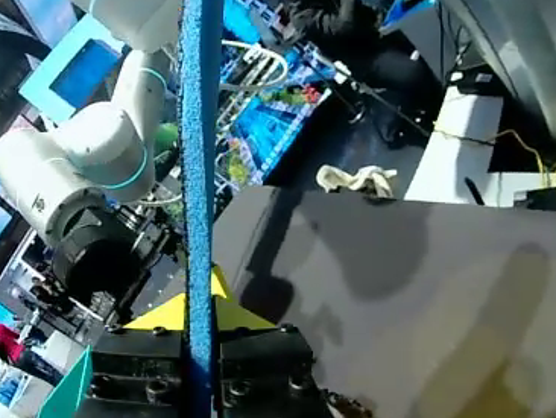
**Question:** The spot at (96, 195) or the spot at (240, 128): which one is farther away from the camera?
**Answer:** The spot at (240, 128)

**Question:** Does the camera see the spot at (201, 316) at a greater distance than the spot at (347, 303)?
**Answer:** No

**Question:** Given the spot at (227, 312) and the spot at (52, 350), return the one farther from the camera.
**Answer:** The spot at (52, 350)

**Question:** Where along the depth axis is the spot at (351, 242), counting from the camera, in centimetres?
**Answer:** About 47.7 centimeters

